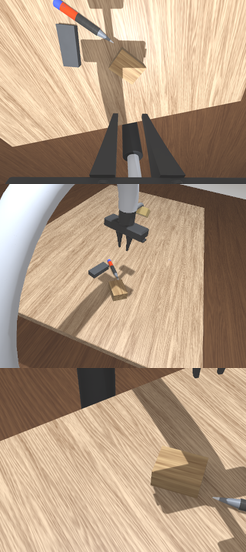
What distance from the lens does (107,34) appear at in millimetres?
250

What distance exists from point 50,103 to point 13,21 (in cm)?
21.9

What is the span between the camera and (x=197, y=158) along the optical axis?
173.2 centimetres

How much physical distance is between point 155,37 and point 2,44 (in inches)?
13.99

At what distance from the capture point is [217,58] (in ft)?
0.94

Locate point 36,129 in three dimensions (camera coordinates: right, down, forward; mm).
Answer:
(-321, 138, 406)

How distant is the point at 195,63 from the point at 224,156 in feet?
7.54

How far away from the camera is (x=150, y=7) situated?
0.742 ft

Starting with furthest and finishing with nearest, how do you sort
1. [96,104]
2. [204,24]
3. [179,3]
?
[96,104], [204,24], [179,3]

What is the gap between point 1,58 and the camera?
0.891 ft

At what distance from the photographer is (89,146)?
1507mm

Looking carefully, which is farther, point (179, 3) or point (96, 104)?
point (96, 104)

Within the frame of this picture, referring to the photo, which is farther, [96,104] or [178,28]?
[96,104]

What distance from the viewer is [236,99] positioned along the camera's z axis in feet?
1.17

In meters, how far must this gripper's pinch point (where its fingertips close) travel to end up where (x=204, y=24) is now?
0.28

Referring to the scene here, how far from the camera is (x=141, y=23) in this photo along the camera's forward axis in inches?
9.50

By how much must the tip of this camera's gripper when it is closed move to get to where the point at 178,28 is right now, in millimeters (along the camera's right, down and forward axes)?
(118, -167, 136)

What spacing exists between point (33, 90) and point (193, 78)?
0.46 metres

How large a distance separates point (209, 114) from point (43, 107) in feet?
5.04

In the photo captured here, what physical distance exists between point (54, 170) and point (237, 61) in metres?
2.50

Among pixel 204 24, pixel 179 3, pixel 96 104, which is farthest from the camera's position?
pixel 96 104

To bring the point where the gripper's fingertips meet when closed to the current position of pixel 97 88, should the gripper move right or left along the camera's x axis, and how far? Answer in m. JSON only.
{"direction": "left", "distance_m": 0.081}

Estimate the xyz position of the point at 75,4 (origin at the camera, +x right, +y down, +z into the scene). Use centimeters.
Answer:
(-9.4, -17.7, 22.1)

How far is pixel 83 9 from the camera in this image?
225 mm

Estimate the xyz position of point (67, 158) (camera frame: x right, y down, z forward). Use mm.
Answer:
(-820, 986, 1638)
